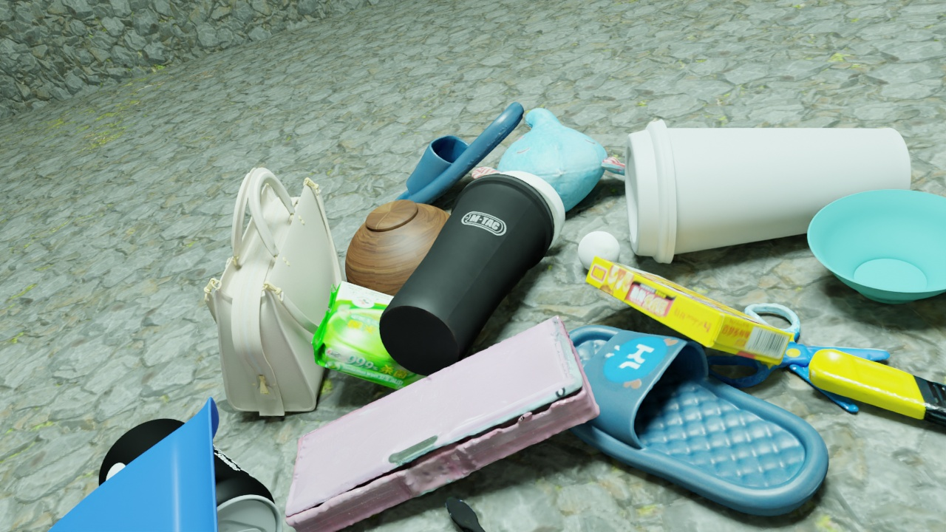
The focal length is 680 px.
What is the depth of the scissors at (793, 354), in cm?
50.6
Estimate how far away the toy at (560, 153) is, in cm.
80.1
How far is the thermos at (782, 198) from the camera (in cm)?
61.4
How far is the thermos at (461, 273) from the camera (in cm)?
61.3
